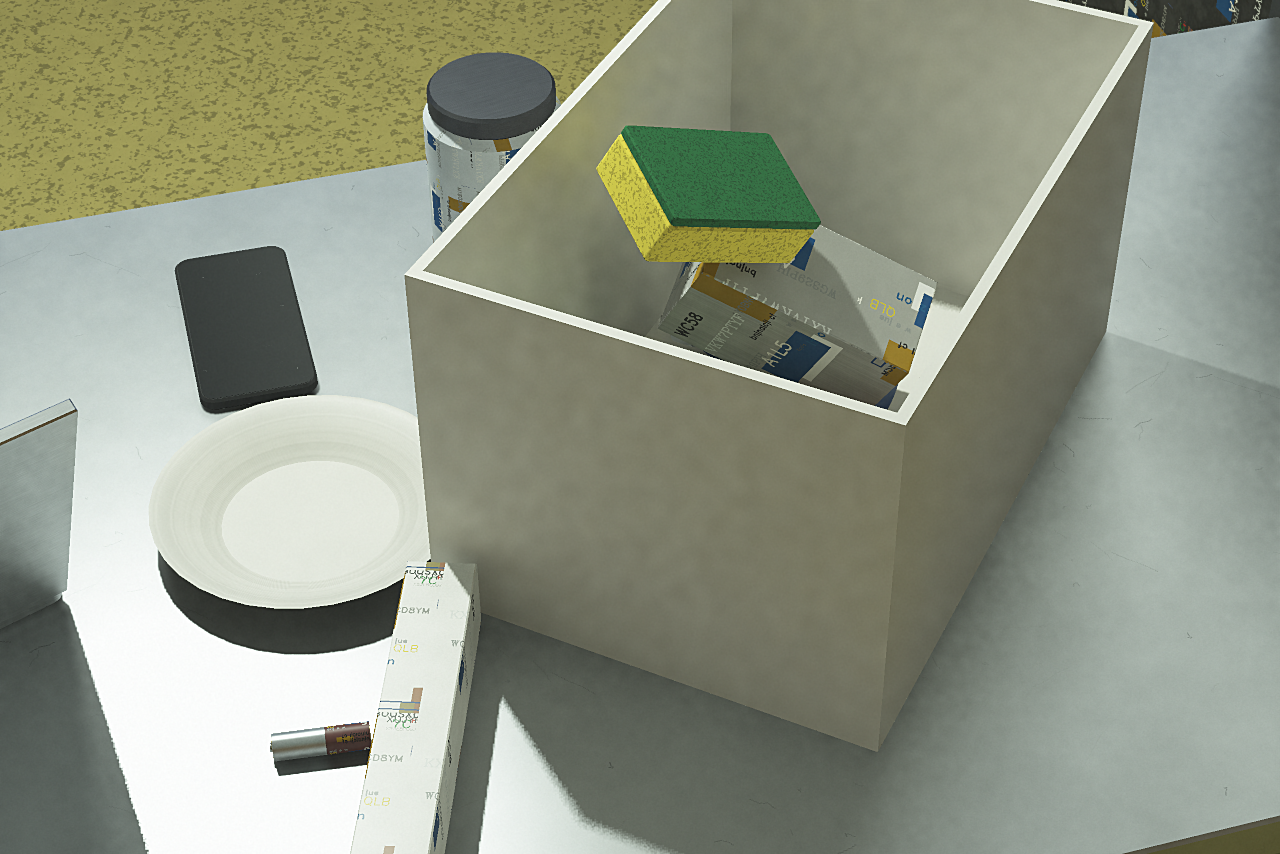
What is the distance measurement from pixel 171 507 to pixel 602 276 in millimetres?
277

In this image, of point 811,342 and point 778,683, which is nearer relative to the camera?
point 778,683

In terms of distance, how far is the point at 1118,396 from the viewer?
1414 millimetres

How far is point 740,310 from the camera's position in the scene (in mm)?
1285

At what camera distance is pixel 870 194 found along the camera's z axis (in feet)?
4.826

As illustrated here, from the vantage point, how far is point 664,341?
1.453 meters

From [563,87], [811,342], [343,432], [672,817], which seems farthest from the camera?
[563,87]

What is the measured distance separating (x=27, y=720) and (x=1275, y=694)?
2.128 feet

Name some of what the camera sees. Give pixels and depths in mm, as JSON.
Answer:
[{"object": "sponge", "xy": [707, 195], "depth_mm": 1212}, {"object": "phone", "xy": [244, 328], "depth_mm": 1458}]

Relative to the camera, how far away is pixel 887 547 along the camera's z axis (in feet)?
3.648

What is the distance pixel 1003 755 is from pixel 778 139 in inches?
17.85

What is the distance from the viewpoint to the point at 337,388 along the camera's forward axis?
142.6cm

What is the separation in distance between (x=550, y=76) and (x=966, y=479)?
1.309ft

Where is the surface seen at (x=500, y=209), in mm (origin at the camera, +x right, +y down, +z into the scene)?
(-71, -111, 1212)

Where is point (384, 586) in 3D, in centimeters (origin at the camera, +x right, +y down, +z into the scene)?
(-13.7, 8.5, 126.7)

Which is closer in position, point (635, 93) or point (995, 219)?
point (635, 93)

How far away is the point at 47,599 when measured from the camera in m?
1.282

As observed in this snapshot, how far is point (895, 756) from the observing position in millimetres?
1202
